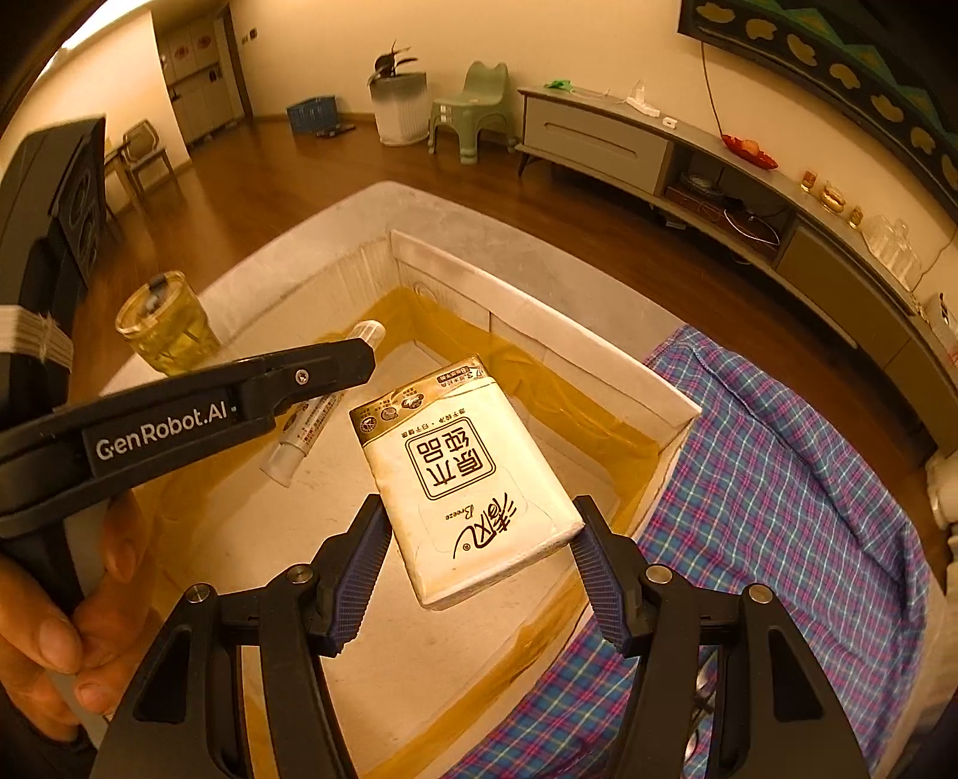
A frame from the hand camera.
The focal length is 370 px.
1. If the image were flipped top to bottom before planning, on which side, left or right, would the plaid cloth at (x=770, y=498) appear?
Right
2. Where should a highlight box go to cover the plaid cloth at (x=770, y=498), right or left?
Right
